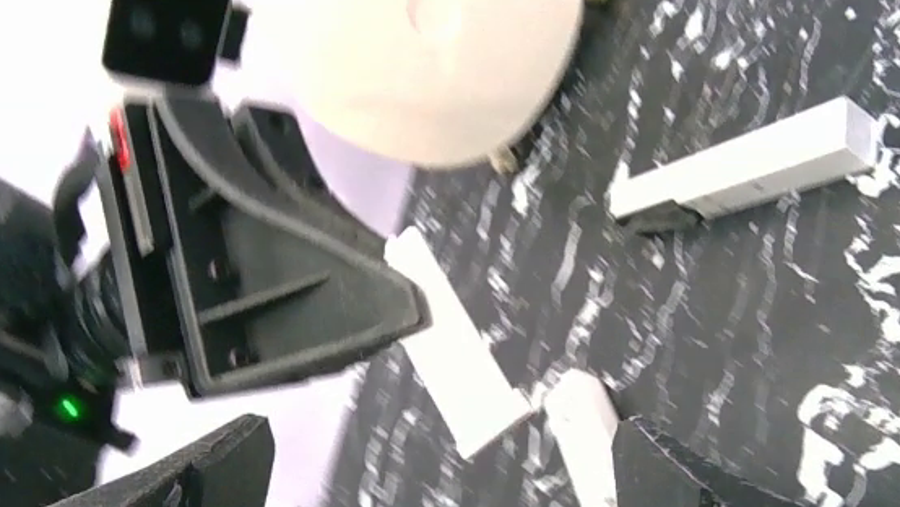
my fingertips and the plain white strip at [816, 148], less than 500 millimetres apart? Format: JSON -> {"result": true}
